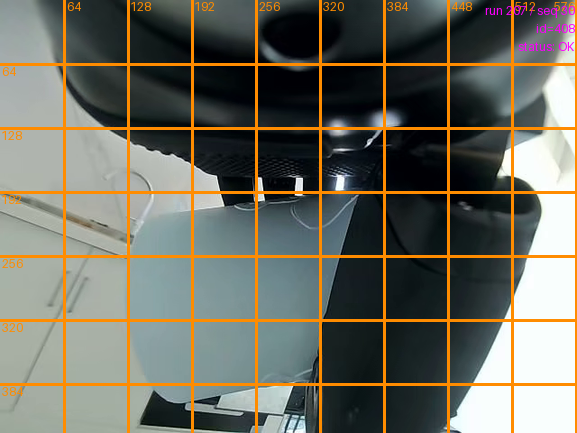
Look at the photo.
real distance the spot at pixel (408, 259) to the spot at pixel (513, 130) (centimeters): 4
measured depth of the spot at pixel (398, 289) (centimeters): 7
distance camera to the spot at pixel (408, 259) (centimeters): 6
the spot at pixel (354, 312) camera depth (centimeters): 8
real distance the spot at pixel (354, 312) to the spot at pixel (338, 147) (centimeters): 4
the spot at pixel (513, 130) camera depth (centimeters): 6
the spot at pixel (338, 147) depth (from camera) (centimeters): 7
